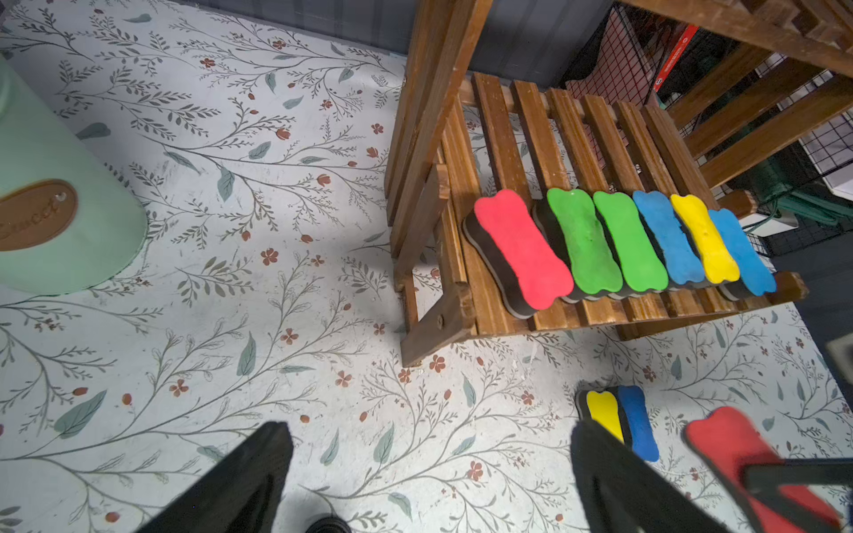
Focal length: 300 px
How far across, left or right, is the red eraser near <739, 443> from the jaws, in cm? 20.6 cm right
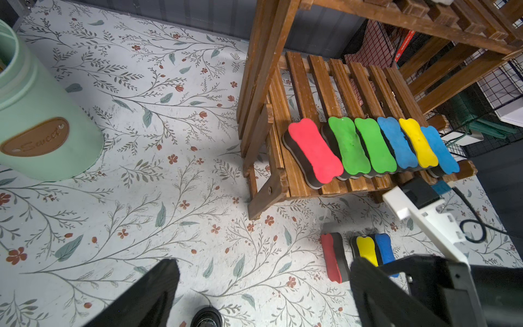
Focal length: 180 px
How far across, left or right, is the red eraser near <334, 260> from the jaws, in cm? 11.8 cm right
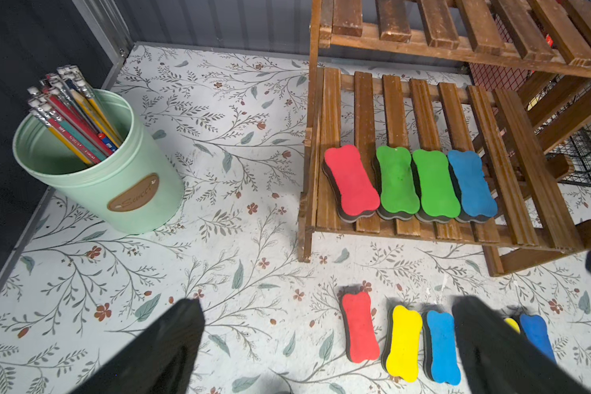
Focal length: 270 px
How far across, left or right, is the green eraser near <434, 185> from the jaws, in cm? 11.0 cm right
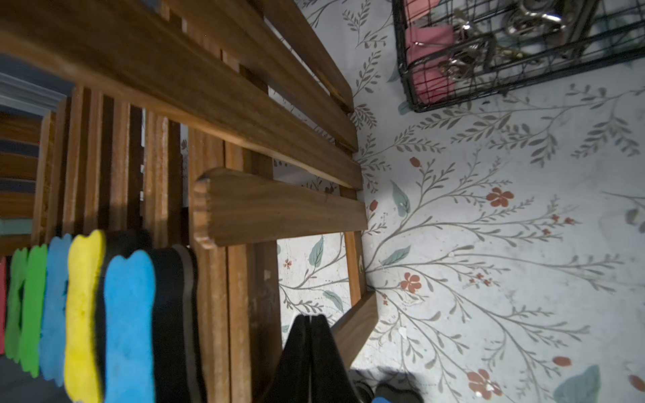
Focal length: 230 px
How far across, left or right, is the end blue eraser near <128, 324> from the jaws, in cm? 7.2 cm left
